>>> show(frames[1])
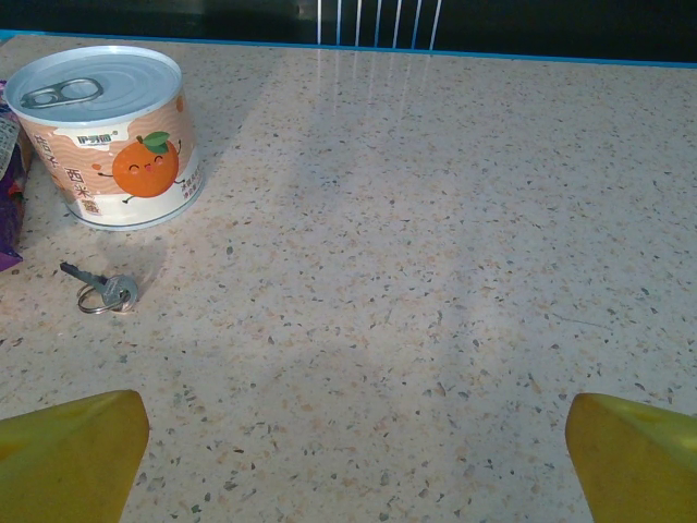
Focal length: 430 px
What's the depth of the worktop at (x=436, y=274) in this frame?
Maybe 212 millimeters.
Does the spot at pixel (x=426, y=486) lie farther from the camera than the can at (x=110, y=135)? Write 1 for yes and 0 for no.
0
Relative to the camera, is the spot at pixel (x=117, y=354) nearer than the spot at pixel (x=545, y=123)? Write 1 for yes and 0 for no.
1
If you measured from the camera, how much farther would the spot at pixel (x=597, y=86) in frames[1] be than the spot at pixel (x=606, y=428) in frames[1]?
The spot at pixel (x=597, y=86) in frames[1] is 282 millimeters farther back.
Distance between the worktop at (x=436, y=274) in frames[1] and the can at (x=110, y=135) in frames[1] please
161 millimeters
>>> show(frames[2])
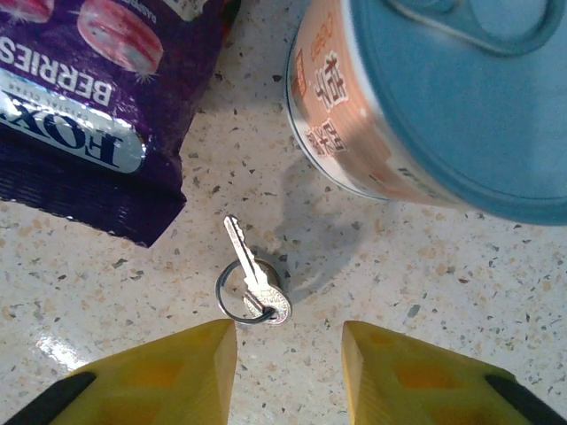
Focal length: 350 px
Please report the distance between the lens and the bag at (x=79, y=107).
Looks like 76 millimeters.
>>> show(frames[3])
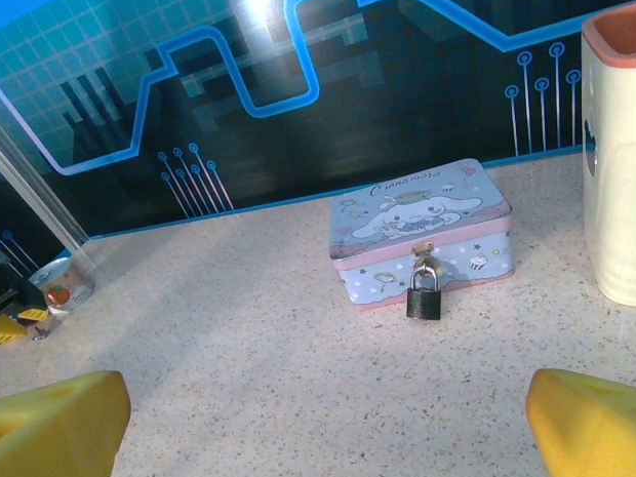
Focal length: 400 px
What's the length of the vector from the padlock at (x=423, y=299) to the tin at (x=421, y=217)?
It's about 79 millimeters.
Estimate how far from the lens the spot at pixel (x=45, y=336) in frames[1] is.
About 177 millimeters from the camera.
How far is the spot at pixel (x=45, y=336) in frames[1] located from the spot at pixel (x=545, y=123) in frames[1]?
Straight line: 335 millimeters.
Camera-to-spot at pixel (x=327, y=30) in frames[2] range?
Roughly 60 millimeters.
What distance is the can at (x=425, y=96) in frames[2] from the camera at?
About 53 millimeters.
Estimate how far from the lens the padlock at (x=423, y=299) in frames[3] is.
378 millimeters from the camera.
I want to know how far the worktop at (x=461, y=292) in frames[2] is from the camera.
The camera is 124 millimeters from the worktop at (x=461, y=292) in frames[2].
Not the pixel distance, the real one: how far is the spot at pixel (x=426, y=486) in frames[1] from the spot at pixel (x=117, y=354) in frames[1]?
That's roughly 131 millimeters.
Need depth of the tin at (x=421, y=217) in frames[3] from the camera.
395 millimeters.
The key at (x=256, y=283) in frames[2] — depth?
Looks like 110 millimeters.
